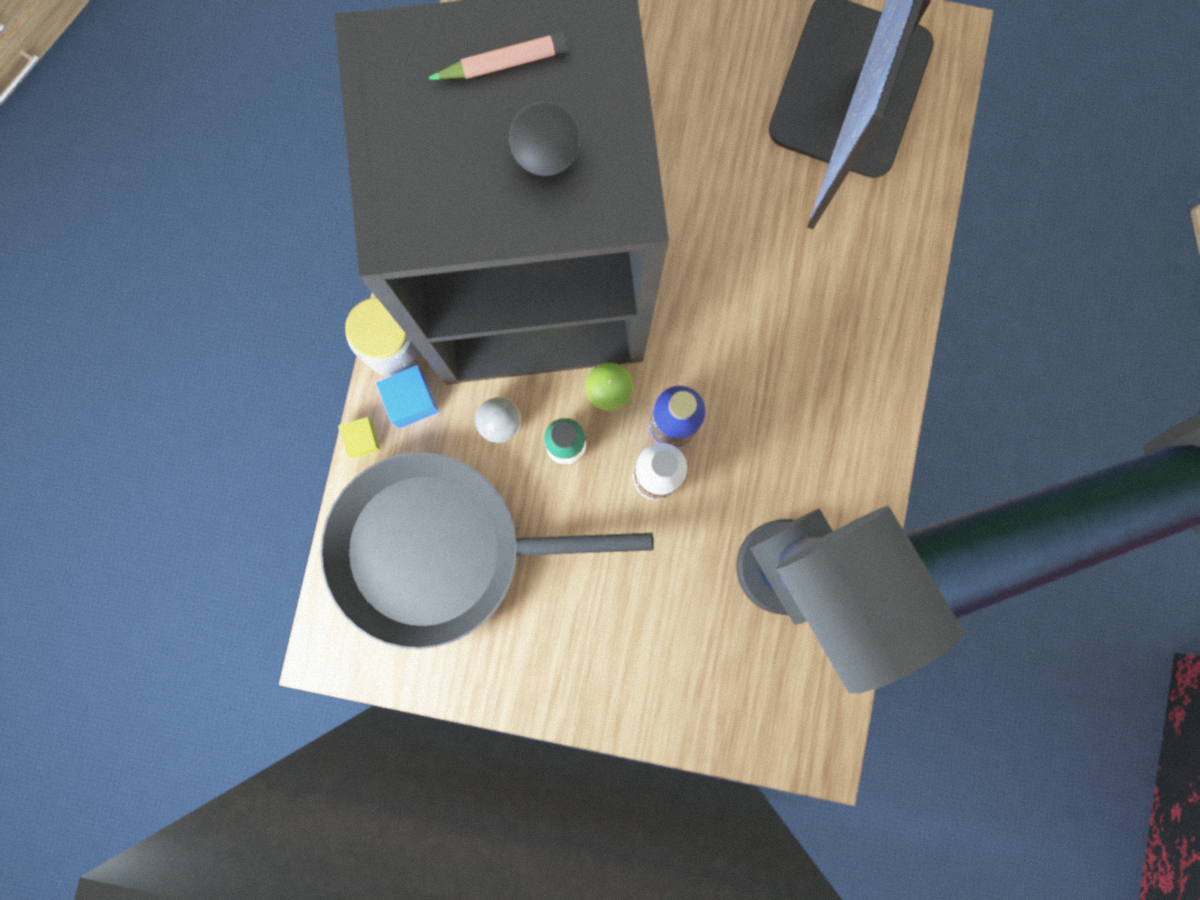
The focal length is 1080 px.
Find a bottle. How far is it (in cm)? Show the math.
Position in the image: (677, 415)
Endpoints: (653, 408), (701, 423)
Span in pixels = √((701 - 653)² + (423 - 408)²) = 50 px
Physical span ≈ 5.8 cm
Distance = focal length × physical span / span in pixels = 1080 × 5.8 / 50 = 125.3 cm
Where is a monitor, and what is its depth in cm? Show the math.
Position in the image: (835, 80)
Endpoints: (783, 84), (905, 126)
Span in pixels = √((905 - 783)² + (126 - 84)²) = 129 px
Physical span ≈ 16.9 cm
Distance = focal length × physical span / span in pixels = 1080 × 16.9 / 129 = 141.5 cm
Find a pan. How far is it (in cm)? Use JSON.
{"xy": [430, 550], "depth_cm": 135.3}
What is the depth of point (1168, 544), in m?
2.090
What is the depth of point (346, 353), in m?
2.129
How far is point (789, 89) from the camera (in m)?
1.417
